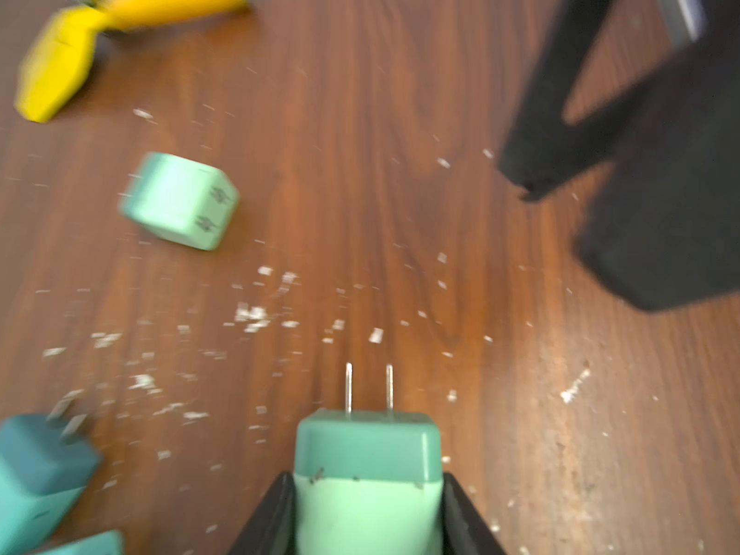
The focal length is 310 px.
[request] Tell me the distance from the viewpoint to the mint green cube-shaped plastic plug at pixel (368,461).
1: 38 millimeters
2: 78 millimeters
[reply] 2
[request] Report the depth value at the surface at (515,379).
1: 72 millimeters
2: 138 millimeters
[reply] 2
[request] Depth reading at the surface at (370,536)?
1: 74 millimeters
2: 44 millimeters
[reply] 1
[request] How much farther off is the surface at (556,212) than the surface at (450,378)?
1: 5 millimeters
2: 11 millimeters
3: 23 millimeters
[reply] 3
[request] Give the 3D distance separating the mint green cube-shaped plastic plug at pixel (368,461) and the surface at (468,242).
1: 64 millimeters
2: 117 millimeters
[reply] 2
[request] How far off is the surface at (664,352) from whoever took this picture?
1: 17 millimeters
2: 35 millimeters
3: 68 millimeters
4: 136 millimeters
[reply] 4
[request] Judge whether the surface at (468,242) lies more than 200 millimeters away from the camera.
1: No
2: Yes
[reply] 1
